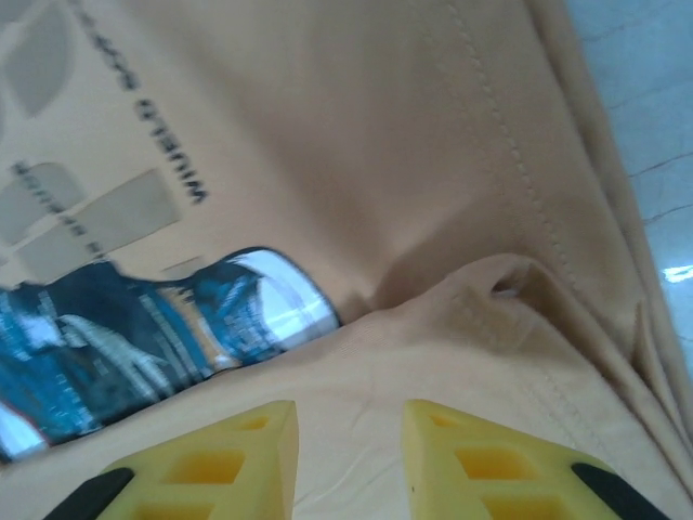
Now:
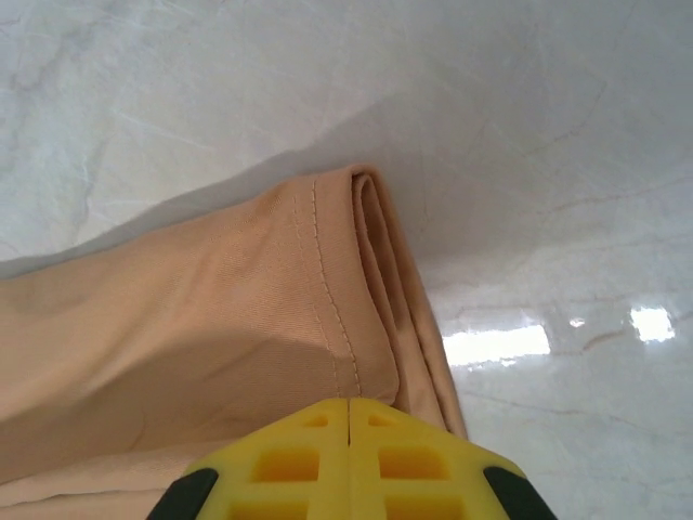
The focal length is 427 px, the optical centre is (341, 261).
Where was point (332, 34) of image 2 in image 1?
out of view
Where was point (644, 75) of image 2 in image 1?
out of view
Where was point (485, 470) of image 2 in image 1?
on the gripper
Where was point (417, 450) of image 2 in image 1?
on the gripper
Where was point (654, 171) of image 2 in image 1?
out of view
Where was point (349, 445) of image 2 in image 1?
on the gripper
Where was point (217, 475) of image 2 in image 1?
on the gripper
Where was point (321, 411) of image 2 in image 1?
on the gripper
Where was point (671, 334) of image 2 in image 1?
out of view
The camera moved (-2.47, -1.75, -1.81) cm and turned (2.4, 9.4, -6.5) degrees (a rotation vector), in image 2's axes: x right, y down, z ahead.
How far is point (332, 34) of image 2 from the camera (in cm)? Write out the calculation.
In image 1: out of view, so can't triangulate
Depth by eye ≈ 10.4 cm
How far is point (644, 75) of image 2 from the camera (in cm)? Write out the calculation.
In image 1: out of view, so can't triangulate
Depth by eye ≈ 9.0 cm
